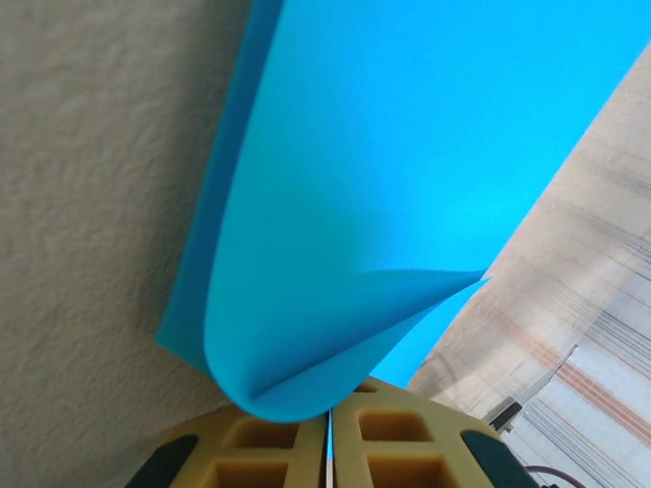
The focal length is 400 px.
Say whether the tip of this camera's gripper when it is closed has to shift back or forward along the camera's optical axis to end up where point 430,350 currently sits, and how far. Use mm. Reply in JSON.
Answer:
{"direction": "forward", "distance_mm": 35}

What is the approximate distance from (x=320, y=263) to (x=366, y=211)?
0.011 metres

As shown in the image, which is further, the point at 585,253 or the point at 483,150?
the point at 585,253

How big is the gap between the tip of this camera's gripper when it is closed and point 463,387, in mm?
158

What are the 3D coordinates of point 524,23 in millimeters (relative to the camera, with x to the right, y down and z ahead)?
(33, -35, 63)

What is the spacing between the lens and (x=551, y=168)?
0.104m

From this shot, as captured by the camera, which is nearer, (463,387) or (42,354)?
(42,354)

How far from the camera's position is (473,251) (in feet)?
0.333

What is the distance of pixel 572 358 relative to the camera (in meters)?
0.626

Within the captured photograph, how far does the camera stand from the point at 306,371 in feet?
0.246

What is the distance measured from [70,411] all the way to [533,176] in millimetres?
106

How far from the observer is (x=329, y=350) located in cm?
8.0

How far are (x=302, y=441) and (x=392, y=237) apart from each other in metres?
0.038

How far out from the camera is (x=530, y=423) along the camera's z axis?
27.11 inches

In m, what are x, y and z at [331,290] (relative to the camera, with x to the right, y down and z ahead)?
(0.002, 0.008, 0.069)

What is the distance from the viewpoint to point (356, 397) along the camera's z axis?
7.5 cm

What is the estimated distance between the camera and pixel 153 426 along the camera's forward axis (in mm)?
63

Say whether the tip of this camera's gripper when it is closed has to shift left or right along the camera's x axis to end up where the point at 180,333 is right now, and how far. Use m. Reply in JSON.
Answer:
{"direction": "left", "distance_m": 0.019}

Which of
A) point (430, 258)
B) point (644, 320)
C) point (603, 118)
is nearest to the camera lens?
point (430, 258)

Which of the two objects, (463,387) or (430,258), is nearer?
(430,258)

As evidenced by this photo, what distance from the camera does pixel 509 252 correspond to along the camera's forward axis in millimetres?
130

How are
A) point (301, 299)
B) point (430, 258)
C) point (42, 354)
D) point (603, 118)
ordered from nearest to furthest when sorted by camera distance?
point (42, 354), point (301, 299), point (430, 258), point (603, 118)

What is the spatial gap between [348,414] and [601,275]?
1.078 ft

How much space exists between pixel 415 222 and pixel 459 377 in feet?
0.498

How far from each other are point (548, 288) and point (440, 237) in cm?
15.5

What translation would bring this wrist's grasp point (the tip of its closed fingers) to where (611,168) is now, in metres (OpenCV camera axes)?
(0.109, -0.062, 0.054)

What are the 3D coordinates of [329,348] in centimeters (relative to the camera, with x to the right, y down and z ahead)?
(0.2, 2.1, 7.9)
